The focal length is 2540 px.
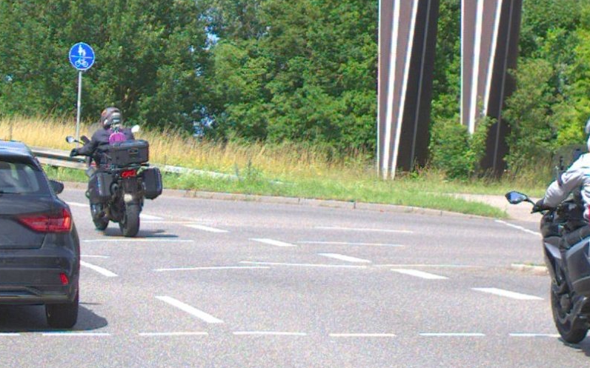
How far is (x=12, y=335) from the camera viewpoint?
60.2ft

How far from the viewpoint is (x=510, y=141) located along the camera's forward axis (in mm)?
56255

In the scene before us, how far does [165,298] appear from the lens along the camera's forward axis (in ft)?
73.5

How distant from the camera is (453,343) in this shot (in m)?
18.5

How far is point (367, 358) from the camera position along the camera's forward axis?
667 inches

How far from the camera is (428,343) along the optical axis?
18.4 m

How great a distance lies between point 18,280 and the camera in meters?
17.9

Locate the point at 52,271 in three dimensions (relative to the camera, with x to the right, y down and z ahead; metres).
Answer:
(-1.73, 0.62, 18.03)

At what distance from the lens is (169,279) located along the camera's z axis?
2507 centimetres

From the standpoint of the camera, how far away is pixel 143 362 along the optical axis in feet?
54.1

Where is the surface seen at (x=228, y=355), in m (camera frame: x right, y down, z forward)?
(-0.44, 1.14, 17.00)

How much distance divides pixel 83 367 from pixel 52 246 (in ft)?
6.60

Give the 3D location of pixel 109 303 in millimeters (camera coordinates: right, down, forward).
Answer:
(-1592, 1015, 21738)
